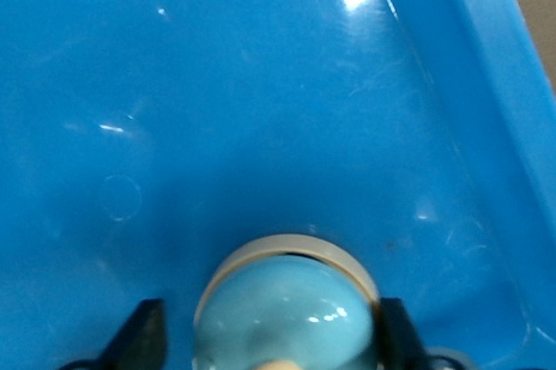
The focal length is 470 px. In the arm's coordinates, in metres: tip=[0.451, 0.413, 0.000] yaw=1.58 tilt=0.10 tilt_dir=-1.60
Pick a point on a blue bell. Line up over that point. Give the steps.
Blue bell: pixel (289, 331)
Spot straight below the gripper: (271, 314)
Gap right in the image ≈ 0.011 m
Gap up in the image ≈ 0.013 m, ignoring height (the point only appears below the landing spot because of the viewpoint)
Image right, in the arm's axes = (cos(yaw), sin(yaw)) = (cos(1.58), sin(1.58)) = (-0.009, 1.000)
Image up, in the arm's axes = (-sin(yaw), cos(yaw)) = (-1.000, -0.009)
Move = gap right × image right + gap up × image up = 0.011 × (-0.009, 1.000) + 0.013 × (-1.000, -0.009) = (-0.013, 0.011) m
New position = tip + move = (0.451, 0.413) + (-0.013, 0.011) = (0.438, 0.424) m
Length of the move = √((-0.013)² + 0.011²) = 0.017 m
Lined up before the move (within 0.02 m)? 0.017 < 0.02, so yes
